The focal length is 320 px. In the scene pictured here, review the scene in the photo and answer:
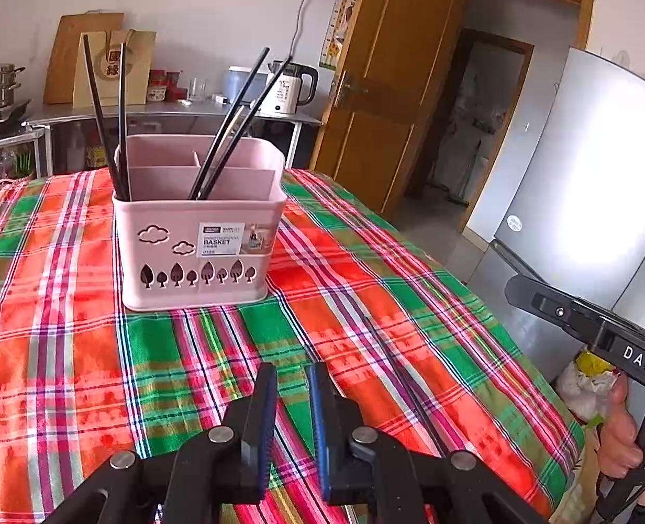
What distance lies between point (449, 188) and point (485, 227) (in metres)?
1.197

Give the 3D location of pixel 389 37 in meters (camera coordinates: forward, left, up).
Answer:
(1.258, -0.346, 1.088)

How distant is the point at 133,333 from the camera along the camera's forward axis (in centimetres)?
23.5

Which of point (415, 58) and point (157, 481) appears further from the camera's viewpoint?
point (415, 58)

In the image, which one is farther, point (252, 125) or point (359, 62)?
point (252, 125)

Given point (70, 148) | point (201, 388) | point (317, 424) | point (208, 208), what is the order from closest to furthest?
point (317, 424) → point (201, 388) → point (208, 208) → point (70, 148)

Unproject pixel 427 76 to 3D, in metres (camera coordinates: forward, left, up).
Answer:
(1.567, -0.624, 1.079)

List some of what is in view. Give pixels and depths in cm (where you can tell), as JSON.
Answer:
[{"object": "plaid tablecloth", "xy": [37, 368], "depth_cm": 17.0}, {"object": "silver fridge", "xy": [587, 184]}, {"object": "pink utensil basket", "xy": [195, 242], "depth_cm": 25.6}, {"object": "wooden door", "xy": [395, 79], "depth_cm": 144.0}]

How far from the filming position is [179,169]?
0.836 feet

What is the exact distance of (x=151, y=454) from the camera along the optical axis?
16.2 centimetres

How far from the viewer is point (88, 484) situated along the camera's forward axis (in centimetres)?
4.5

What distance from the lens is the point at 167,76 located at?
3.952 feet

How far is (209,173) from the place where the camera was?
0.765 ft

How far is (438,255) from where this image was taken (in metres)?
2.381

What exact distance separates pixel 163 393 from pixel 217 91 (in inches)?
62.81

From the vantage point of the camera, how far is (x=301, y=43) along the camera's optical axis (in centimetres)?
148.0

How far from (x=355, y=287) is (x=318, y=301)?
0.195ft

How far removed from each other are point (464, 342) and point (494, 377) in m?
0.060
